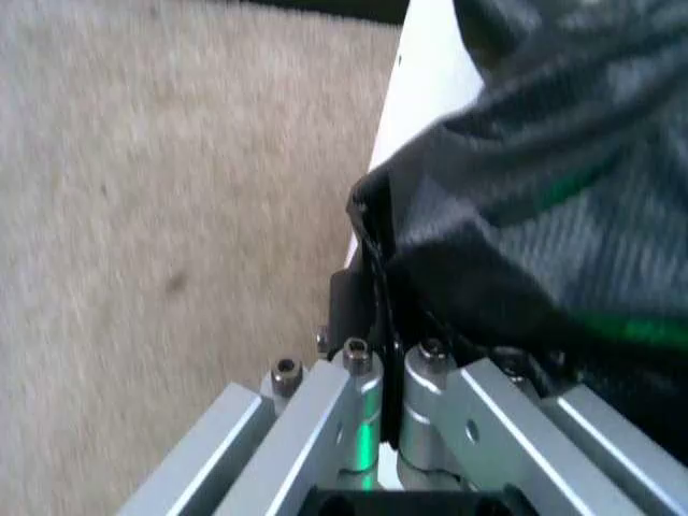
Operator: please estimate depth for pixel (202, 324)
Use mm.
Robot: 297
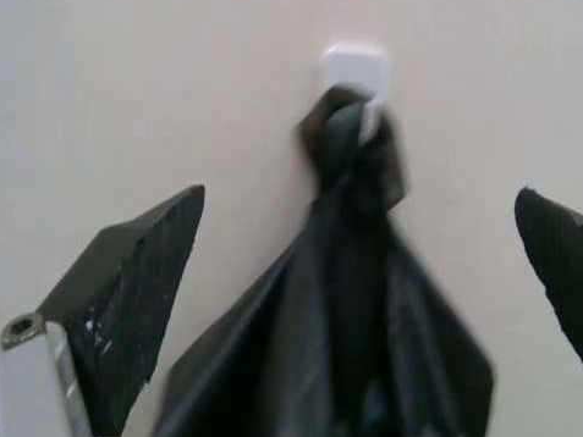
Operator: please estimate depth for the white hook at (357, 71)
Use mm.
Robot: 279
